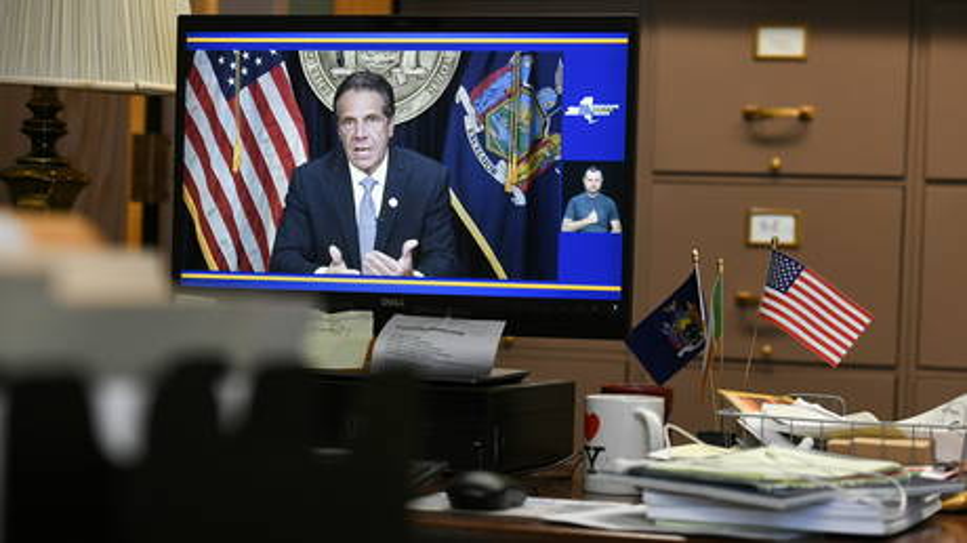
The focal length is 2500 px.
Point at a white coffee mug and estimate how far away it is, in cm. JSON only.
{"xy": [619, 436], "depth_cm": 268.1}
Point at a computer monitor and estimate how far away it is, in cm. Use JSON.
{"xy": [450, 116], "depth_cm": 286.2}
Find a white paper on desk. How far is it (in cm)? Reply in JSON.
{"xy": [438, 346], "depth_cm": 277.6}
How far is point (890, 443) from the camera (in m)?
2.614
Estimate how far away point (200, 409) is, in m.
1.224
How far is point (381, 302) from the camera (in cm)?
287.4
